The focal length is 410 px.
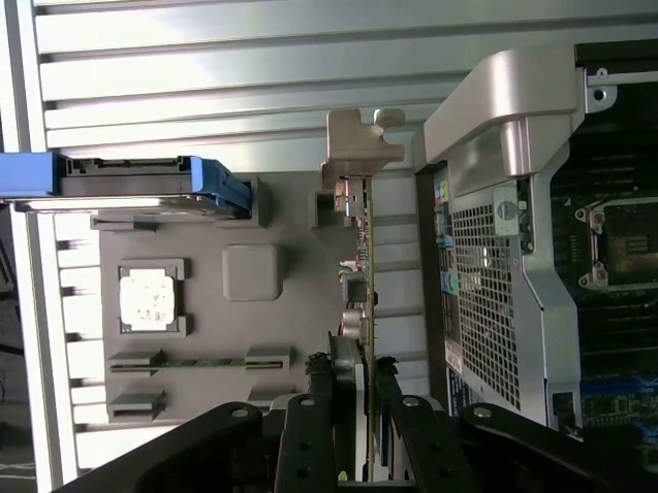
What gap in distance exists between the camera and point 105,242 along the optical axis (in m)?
0.34

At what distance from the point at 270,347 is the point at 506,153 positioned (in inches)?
9.48

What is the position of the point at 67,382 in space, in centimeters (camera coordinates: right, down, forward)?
(-22.8, 11.9, 34.9)

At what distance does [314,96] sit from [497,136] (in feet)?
0.63

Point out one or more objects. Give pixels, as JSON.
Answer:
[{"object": "gpu", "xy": [369, 293]}]

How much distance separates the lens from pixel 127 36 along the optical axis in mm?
347

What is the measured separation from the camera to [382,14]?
34.8 cm

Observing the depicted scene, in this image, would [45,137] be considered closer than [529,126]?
No

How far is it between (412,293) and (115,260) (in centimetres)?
25.4

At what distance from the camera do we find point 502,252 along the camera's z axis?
0.709 ft

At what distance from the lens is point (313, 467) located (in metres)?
0.08

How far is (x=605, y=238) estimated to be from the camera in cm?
33.2

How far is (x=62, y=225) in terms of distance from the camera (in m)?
0.35

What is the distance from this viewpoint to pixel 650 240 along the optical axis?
333 millimetres

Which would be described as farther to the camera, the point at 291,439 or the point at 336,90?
the point at 336,90

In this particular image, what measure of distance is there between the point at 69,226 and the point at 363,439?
1.078ft

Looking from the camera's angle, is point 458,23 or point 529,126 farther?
point 458,23

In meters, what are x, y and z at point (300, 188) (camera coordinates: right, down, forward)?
(-0.024, -0.049, 0.345)
